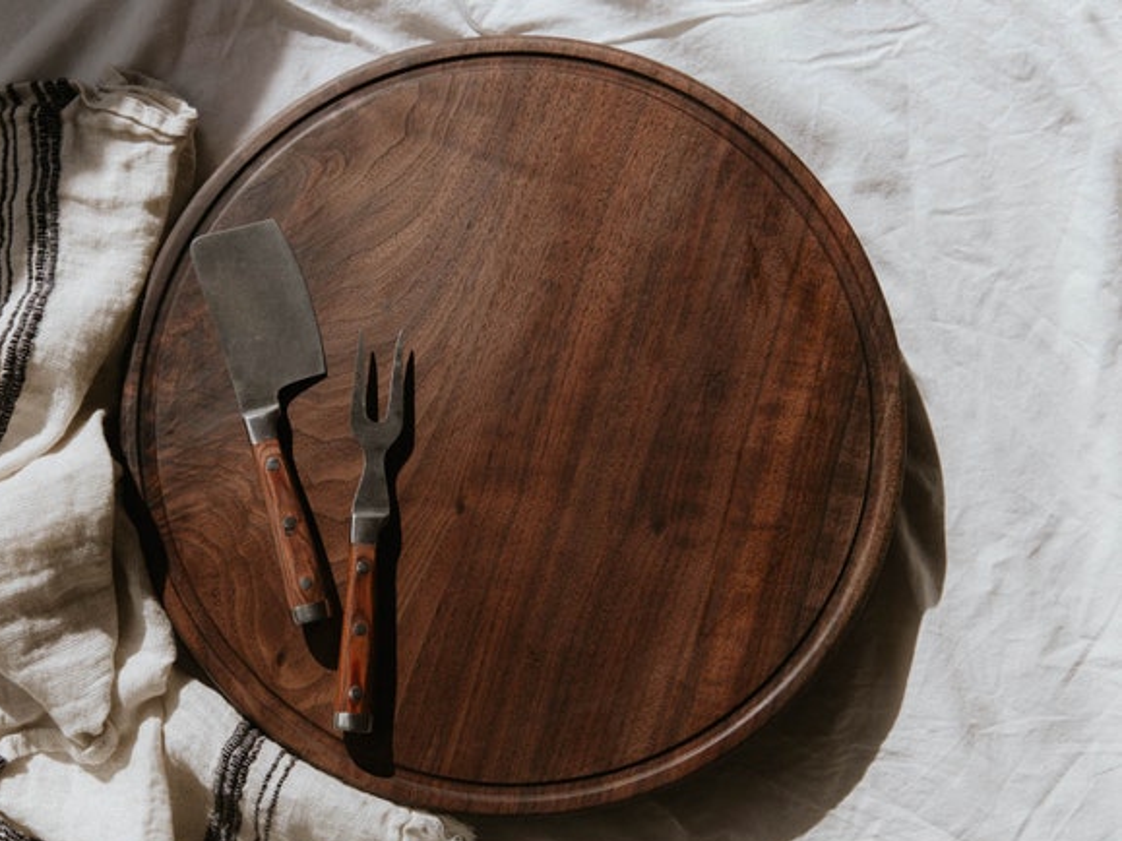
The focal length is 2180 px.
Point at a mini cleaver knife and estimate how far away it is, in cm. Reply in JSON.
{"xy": [262, 373], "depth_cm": 110.2}
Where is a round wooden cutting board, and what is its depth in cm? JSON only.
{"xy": [535, 423], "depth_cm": 109.7}
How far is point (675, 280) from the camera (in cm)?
109.5
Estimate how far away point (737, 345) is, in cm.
108.9
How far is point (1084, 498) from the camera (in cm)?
112.2
